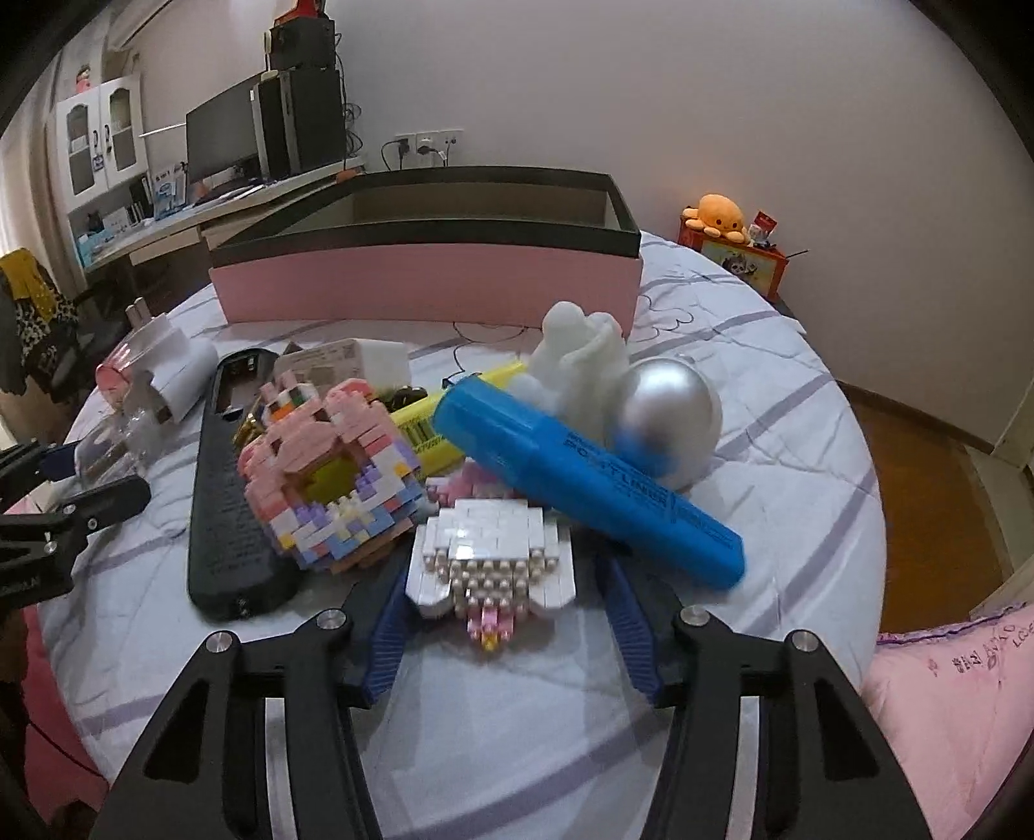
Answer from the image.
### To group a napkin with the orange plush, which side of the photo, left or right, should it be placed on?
right

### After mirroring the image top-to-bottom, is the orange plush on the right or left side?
right

